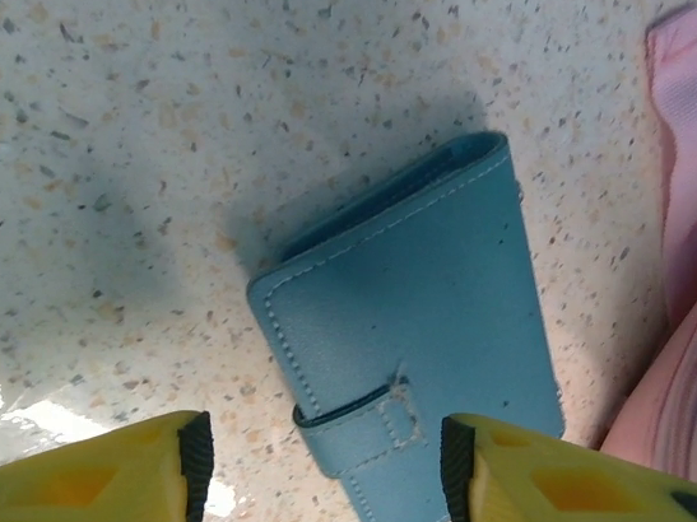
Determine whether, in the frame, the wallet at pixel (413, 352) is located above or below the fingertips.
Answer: above
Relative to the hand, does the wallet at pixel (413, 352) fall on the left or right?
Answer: right
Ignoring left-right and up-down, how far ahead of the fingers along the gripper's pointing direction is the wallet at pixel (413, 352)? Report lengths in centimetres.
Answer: 3.2
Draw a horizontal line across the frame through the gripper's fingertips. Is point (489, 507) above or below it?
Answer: below
